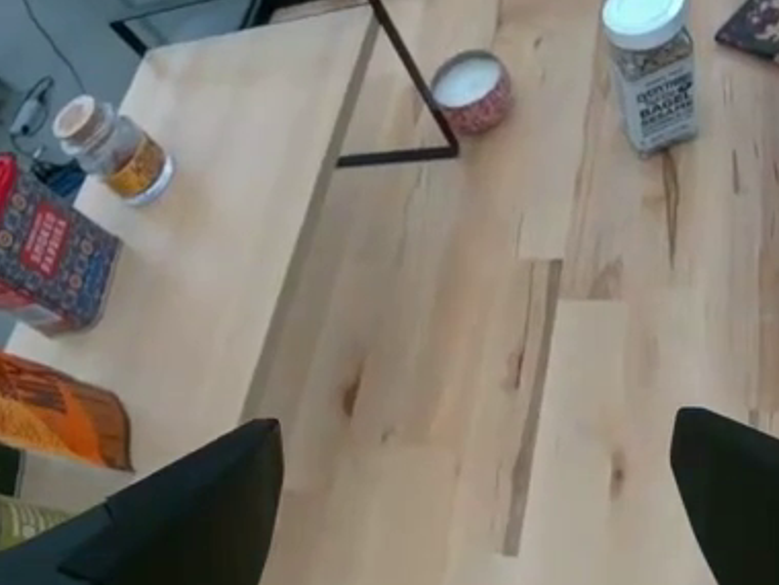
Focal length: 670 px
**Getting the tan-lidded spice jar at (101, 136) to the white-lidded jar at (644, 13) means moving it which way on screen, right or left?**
right

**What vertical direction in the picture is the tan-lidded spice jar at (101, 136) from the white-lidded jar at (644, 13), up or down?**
down

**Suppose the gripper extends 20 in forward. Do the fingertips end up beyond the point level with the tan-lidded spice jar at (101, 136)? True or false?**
true

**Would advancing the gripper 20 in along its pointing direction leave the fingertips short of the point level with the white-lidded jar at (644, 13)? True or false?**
false

